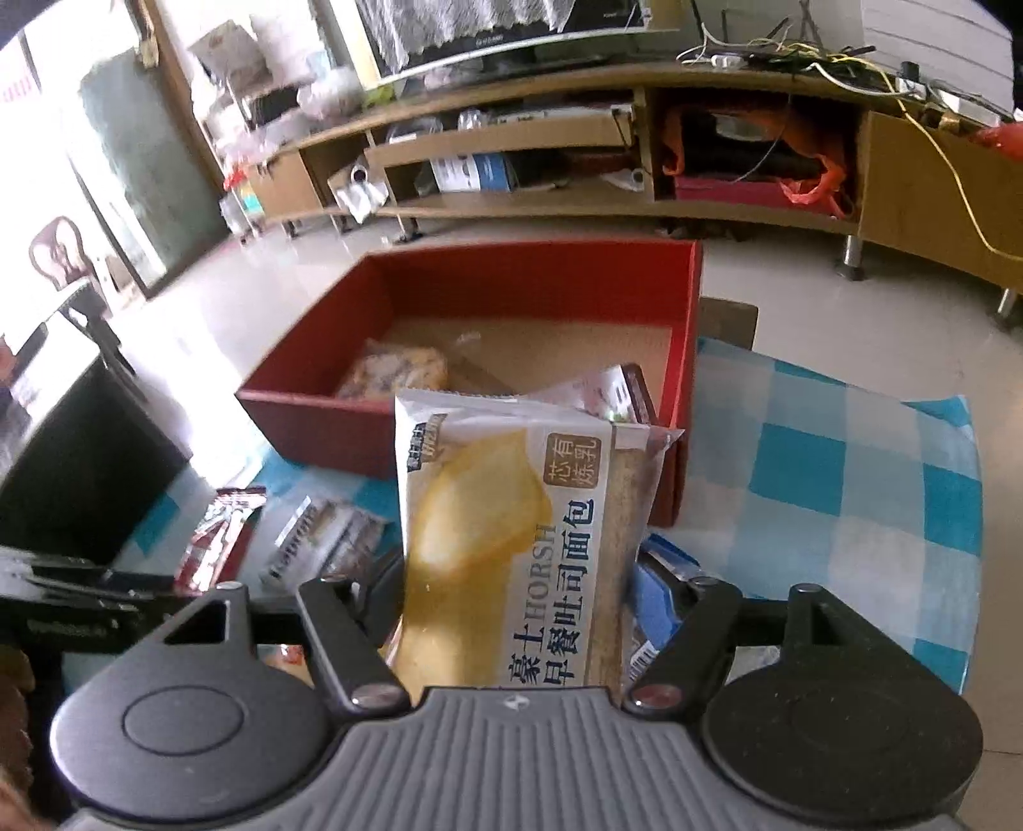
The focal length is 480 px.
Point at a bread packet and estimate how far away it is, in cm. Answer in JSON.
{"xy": [527, 503], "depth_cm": 13.0}
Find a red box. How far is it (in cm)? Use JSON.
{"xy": [594, 281], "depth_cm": 33.6}
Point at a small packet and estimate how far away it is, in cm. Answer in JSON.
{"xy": [218, 546], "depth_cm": 21.0}
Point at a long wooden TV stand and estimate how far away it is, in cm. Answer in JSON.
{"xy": [896, 217], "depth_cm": 52.1}
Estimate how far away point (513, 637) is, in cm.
11.6
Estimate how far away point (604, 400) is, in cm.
27.3
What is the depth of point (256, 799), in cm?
3.4
